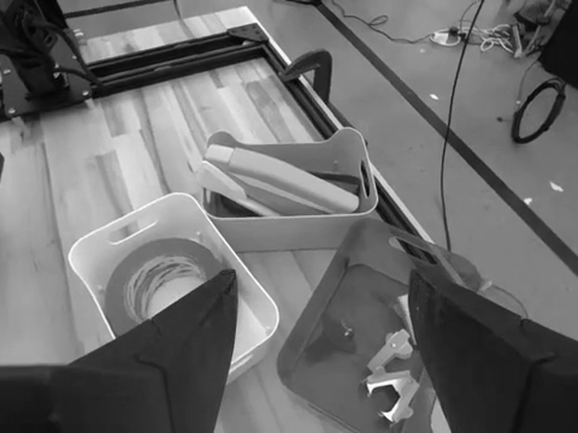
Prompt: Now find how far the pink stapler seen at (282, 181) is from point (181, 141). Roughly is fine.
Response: 0.24 meters.

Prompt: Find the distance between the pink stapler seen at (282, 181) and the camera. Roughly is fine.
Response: 0.42 meters.

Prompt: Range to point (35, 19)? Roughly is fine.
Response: 0.52 meters.

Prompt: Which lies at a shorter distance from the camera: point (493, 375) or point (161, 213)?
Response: Point (493, 375).

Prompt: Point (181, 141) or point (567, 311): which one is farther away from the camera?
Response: Point (567, 311).

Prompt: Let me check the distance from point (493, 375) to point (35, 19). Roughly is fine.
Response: 0.66 meters.

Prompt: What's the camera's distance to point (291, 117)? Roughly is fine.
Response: 0.62 meters.

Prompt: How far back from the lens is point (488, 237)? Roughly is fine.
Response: 1.52 meters.

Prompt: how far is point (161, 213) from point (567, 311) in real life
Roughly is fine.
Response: 1.48 meters.

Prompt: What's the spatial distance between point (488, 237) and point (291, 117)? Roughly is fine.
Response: 1.21 meters.

